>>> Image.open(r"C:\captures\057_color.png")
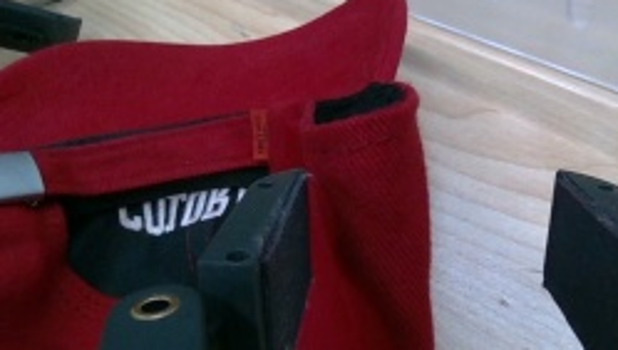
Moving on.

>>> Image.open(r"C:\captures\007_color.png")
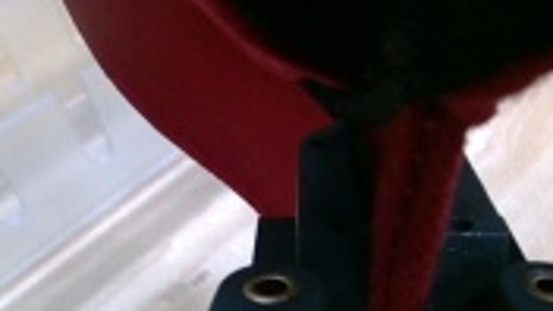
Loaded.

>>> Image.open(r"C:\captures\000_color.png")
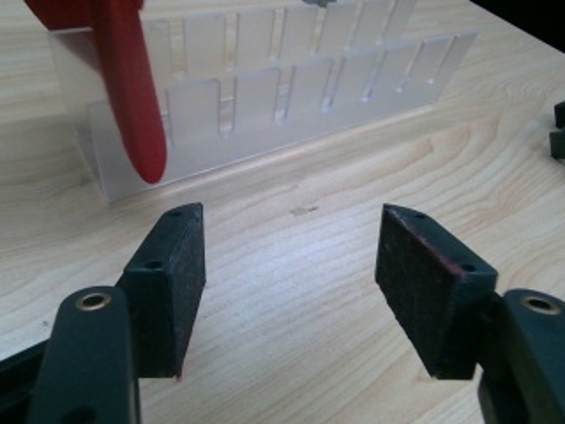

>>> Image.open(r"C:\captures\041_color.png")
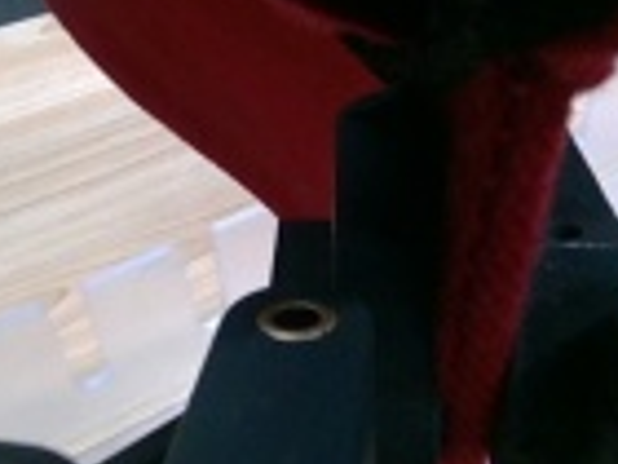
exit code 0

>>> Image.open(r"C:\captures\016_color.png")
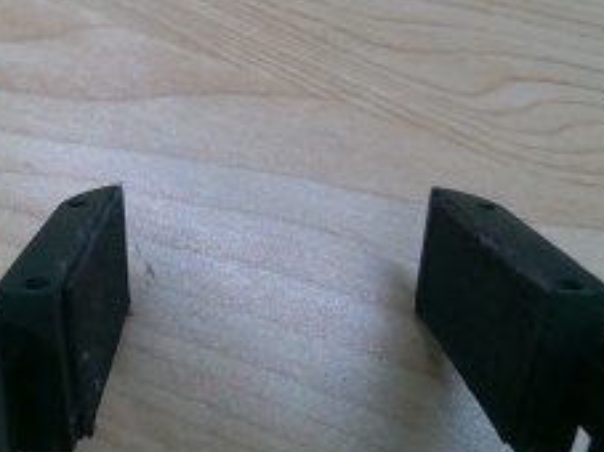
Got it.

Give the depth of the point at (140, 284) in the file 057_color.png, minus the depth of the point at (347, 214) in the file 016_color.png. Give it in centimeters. 7.8 centimetres
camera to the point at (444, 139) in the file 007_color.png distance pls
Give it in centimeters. ~7.0 centimetres
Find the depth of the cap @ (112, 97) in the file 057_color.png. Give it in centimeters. ~24.5 centimetres
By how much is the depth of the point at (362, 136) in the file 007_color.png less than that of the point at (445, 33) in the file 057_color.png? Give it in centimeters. 16.9 centimetres
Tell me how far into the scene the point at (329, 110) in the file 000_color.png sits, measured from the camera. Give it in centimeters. ~31.7 centimetres
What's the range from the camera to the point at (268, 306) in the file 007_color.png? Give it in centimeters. ~7.2 centimetres
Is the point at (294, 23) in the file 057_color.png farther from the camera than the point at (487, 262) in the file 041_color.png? Yes
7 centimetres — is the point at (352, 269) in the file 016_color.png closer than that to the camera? No
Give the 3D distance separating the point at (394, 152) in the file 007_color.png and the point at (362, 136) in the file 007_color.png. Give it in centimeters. ~1.4 centimetres
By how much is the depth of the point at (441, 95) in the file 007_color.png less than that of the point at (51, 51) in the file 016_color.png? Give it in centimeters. 6.7 centimetres
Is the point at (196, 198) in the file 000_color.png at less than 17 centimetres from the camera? No
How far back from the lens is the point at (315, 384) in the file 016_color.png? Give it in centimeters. ~10.7 centimetres
